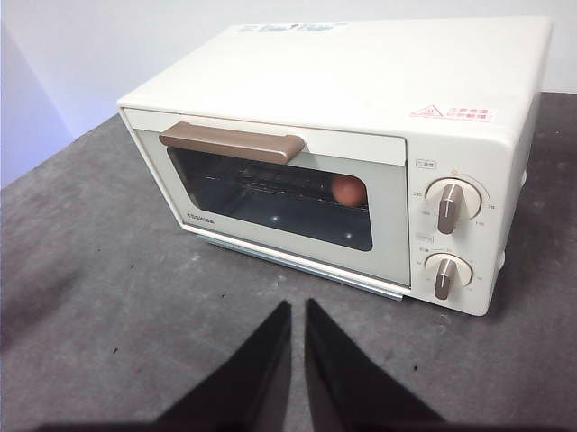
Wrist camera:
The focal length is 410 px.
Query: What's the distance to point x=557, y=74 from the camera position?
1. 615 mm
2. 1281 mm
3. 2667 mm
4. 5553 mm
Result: 1.
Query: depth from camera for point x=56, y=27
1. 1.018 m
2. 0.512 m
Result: 1.
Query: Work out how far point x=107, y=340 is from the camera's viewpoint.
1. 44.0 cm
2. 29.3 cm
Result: 1.
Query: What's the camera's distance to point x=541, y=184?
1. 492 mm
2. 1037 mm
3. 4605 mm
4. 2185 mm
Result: 1.
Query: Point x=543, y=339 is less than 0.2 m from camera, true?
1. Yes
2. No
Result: 2.
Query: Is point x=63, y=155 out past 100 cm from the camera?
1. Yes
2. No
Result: 2.
